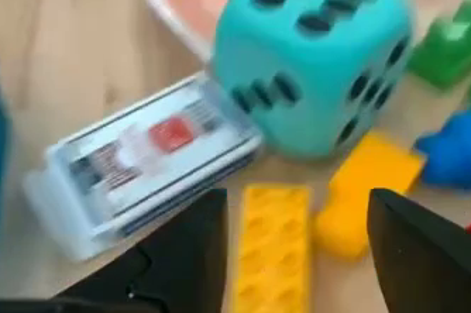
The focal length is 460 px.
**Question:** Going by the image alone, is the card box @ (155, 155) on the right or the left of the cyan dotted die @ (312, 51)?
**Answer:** left

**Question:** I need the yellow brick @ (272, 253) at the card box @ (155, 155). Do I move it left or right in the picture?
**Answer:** left

